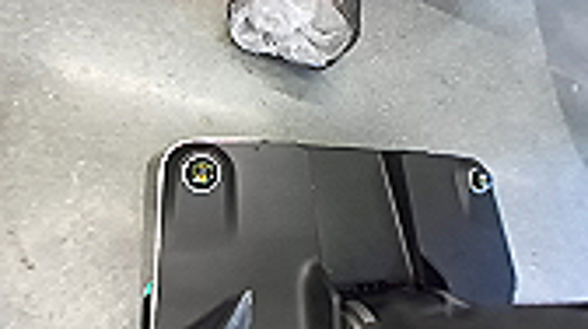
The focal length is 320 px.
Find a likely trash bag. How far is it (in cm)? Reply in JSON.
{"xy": [288, 33], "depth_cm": 72.6}
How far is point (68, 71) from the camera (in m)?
0.680
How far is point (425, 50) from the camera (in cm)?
109.2
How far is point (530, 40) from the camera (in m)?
1.335
